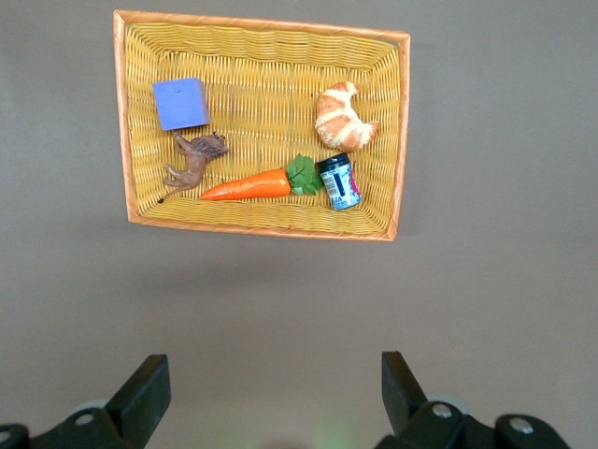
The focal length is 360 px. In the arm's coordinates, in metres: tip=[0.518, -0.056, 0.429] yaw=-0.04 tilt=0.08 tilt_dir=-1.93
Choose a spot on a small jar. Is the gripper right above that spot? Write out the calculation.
Small jar: pixel (334, 168)
Going straight down, the gripper lands at: (297, 216)
Gap right in the image ≈ 0.055 m
Gap up in the image ≈ 0.072 m
Image right, in the arm's axes = (cos(yaw), sin(yaw)) = (cos(-0.04), sin(-0.04)) = (0.999, -0.040)
Image up, in the arm's axes = (-sin(yaw), cos(yaw)) = (0.040, 0.999)
Move = gap right × image right + gap up × image up = 0.055 × (0.999, -0.040) + 0.072 × (0.040, 0.999) = (0.058, 0.070) m
Goal = tip + move = (0.518, -0.056) + (0.058, 0.070) = (0.576, 0.014) m
Length of the move = √(0.058² + 0.070²) = 0.091 m
Lined up (within 0.02 m)? 0.091 ≥ 0.02, so no
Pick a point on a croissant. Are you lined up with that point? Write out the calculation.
Croissant: pixel (341, 130)
Going straight down, the gripper lands at: (297, 216)
Gap right in the image ≈ 0.064 m
Gap up in the image ≈ 0.127 m
Image right, in the arm's axes = (cos(yaw), sin(yaw)) = (cos(-0.04), sin(-0.04)) = (0.999, -0.040)
Image up, in the arm's axes = (-sin(yaw), cos(yaw)) = (0.040, 0.999)
Move = gap right × image right + gap up × image up = 0.064 × (0.999, -0.040) + 0.127 × (0.040, 0.999) = (0.069, 0.124) m
Goal = tip + move = (0.518, -0.056) + (0.069, 0.124) = (0.587, 0.068) m
Length of the move = √(0.069² + 0.124²) = 0.142 m
Lined up (within 0.02 m)? 0.142 ≥ 0.02, so no
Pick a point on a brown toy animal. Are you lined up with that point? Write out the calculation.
Brown toy animal: pixel (204, 149)
Going straight down, the gripper lands at: (297, 216)
Gap right in the image ≈ -0.138 m
Gap up in the image ≈ 0.103 m
Image right, in the arm's axes = (cos(yaw), sin(yaw)) = (cos(-0.04), sin(-0.04)) = (0.999, -0.040)
Image up, in the arm's axes = (-sin(yaw), cos(yaw)) = (0.040, 0.999)
Move = gap right × image right + gap up × image up = -0.138 × (0.999, -0.040) + 0.103 × (0.040, 0.999) = (-0.134, 0.108) m
Goal = tip + move = (0.518, -0.056) + (-0.134, 0.108) = (0.384, 0.052) m
Length of the move = √((-0.134)² + 0.108²) = 0.172 m
Lined up (within 0.02 m)? 0.172 ≥ 0.02, so no
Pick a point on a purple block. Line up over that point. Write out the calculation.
Purple block: pixel (181, 105)
Going straight down, the gripper lands at: (297, 216)
Gap right in the image ≈ -0.157 m
Gap up in the image ≈ 0.161 m
Image right, in the arm's axes = (cos(yaw), sin(yaw)) = (cos(-0.04), sin(-0.04)) = (0.999, -0.040)
Image up, in the arm's axes = (-sin(yaw), cos(yaw)) = (0.040, 0.999)
Move = gap right × image right + gap up × image up = -0.157 × (0.999, -0.040) + 0.161 × (0.040, 0.999) = (-0.150, 0.167) m
Goal = tip + move = (0.518, -0.056) + (-0.150, 0.167) = (0.368, 0.111) m
Length of the move = √((-0.150)² + 0.167²) = 0.224 m
Already lined up (within 0.02 m)? 0.224 ≥ 0.02, so no
